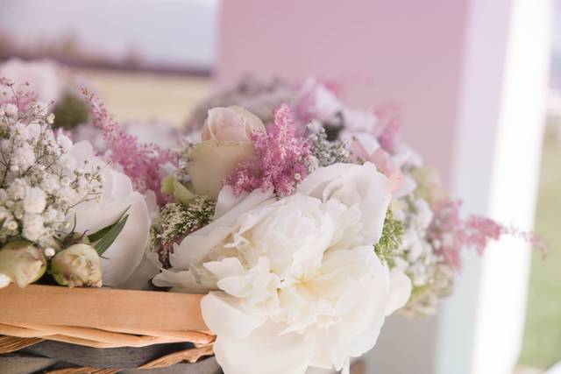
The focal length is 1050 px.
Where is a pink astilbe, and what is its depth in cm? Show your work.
Pixel: (468, 233)
Edges: (429, 229), (544, 245)
Span in the image = √((544 - 429)² + (245 - 229)²) = 116 px
Physical span ≈ 8.6 cm
Distance from the camera = focal length × physical span / span in the image = 1050 × 8.6 / 116 = 77.8 cm
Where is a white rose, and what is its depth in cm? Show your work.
Pixel: (222, 147)
Edges: (196, 192), (244, 109)
Span in the image = √((244 - 196)² + (192 - 109)²) = 96 px
Physical span ≈ 5.8 cm
Distance from the camera = focal length × physical span / span in the image = 1050 × 5.8 / 96 = 63.4 cm
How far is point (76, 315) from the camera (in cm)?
57.1
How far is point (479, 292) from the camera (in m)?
1.08
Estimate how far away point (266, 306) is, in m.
0.59
